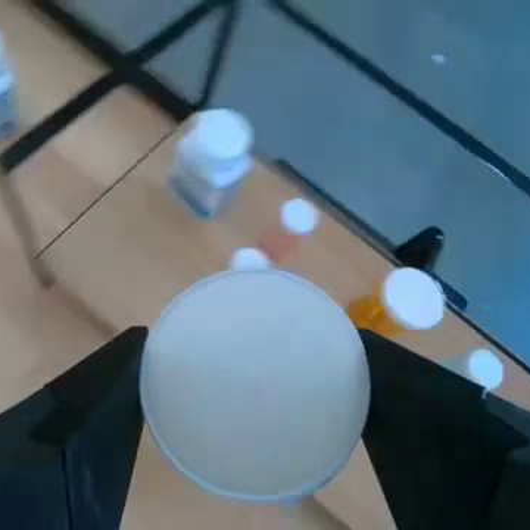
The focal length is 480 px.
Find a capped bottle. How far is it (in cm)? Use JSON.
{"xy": [255, 379], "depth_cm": 8.9}
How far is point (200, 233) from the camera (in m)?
0.386
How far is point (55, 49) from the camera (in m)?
0.477
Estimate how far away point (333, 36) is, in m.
1.716
